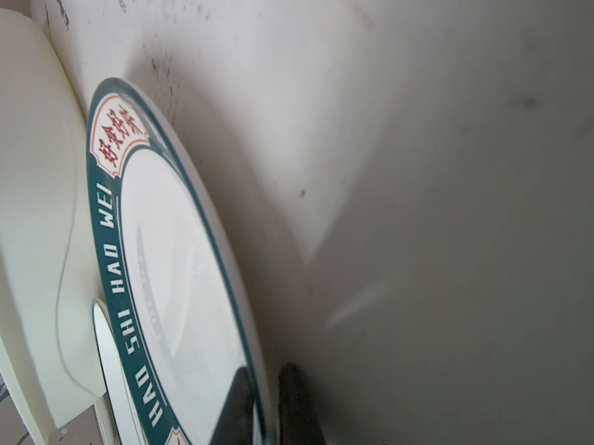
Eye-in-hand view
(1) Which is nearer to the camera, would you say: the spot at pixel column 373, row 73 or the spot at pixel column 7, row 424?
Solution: The spot at pixel column 373, row 73
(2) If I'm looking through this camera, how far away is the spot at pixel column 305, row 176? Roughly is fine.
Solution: ~75 millimeters
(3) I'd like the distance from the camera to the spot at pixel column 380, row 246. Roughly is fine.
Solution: ~65 millimeters
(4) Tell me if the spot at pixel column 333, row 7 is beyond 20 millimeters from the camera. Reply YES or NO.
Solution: YES
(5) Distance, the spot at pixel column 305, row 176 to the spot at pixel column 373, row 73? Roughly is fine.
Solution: ~26 millimeters
